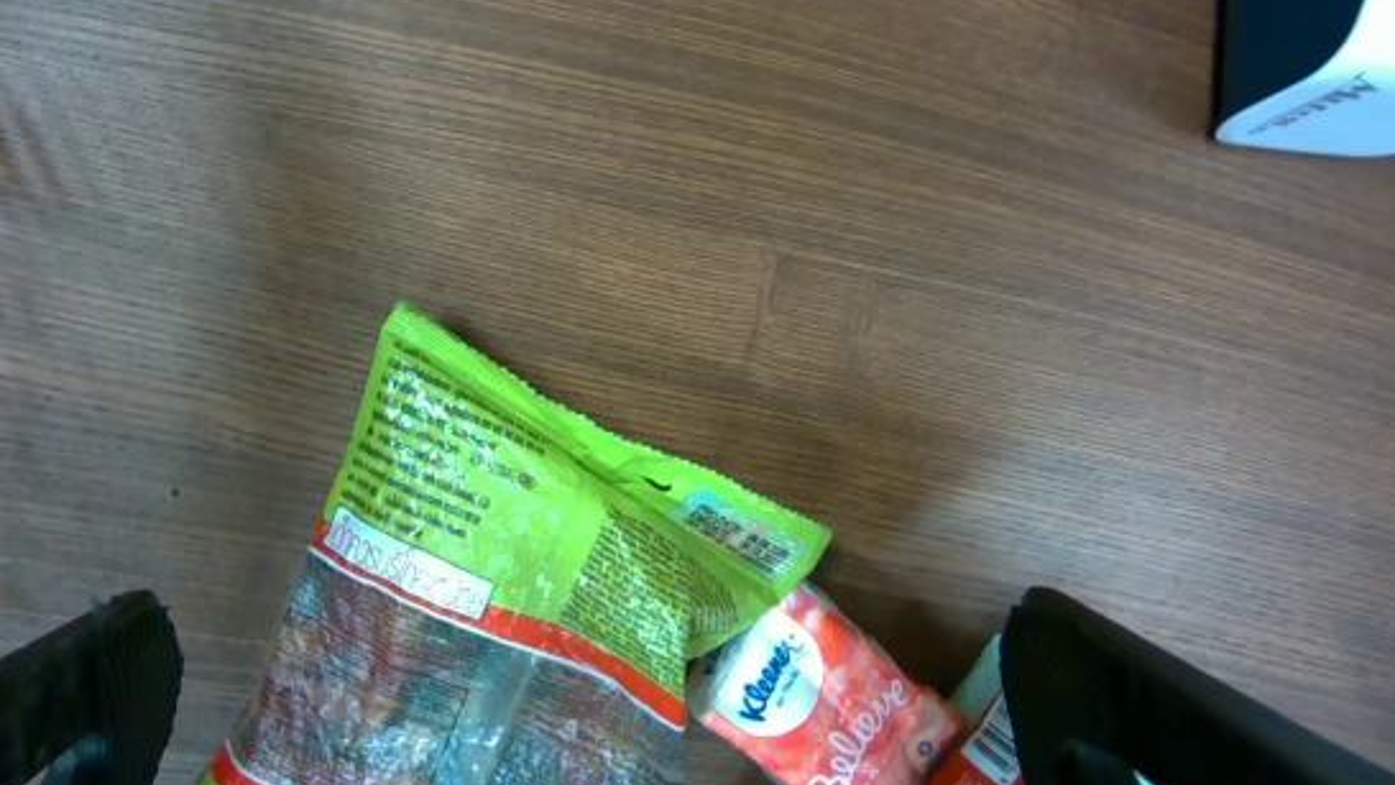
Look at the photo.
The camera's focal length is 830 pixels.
Query: How wide is the white label located at (765, 689), for grasping purposes (cm)? A rough figure will do.
Result: 3 centimetres
